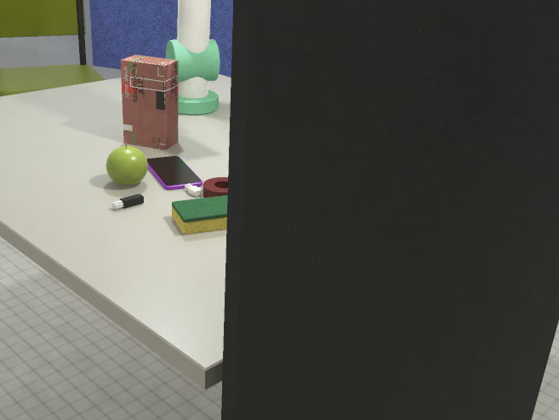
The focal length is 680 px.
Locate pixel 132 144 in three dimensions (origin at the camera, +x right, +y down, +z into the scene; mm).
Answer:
(-304, -135, 1391)

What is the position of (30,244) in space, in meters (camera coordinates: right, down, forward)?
(-0.363, 0.051, 0.975)

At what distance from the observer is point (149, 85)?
1326 mm

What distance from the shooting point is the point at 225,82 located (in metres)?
1.92

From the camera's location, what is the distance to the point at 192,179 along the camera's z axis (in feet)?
3.98

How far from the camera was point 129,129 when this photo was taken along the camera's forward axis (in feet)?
4.52

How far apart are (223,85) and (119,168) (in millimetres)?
785

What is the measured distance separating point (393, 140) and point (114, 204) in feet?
1.72

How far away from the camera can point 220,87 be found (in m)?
1.86

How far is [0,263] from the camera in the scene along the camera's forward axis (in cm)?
230.6

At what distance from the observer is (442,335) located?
1031 millimetres

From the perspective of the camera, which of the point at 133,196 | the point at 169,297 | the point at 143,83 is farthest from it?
the point at 143,83

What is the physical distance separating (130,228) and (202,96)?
0.66 m

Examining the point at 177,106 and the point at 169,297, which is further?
the point at 177,106

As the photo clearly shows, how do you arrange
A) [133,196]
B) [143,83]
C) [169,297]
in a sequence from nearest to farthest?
[169,297] → [133,196] → [143,83]

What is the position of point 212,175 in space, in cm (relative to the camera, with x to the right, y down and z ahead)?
(-12.5, -6.5, 126.1)

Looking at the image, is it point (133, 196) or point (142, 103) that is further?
point (142, 103)

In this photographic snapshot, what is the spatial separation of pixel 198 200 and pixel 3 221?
0.990ft

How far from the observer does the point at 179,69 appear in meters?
1.56

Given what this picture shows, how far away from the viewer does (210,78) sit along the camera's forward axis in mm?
1613

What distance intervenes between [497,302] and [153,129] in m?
0.73

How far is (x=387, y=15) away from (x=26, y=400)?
143.1 cm
